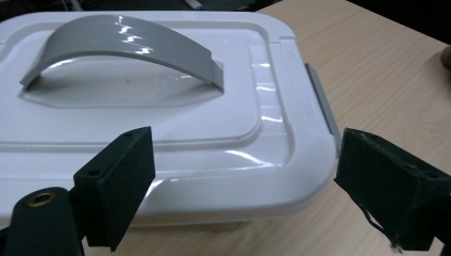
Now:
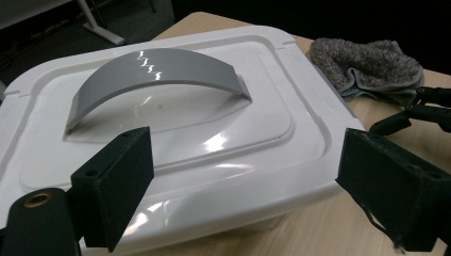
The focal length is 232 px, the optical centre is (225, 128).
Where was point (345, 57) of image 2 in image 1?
out of view
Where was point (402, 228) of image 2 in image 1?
on the gripper
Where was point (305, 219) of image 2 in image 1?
hidden
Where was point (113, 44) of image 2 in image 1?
[190, 7]
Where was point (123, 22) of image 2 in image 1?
out of view
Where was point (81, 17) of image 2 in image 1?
out of view
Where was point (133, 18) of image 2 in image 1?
out of view
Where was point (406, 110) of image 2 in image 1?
out of view
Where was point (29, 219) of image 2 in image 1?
on the gripper
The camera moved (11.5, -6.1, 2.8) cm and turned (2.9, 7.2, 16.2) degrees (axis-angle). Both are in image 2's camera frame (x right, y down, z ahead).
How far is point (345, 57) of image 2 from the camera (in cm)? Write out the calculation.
Match in image 1: out of view, so can't triangulate
Estimated depth: about 32.1 cm
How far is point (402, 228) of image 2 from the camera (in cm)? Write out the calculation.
Match in image 1: it moves with the camera, so can't triangulate
Estimated depth: about 6.4 cm
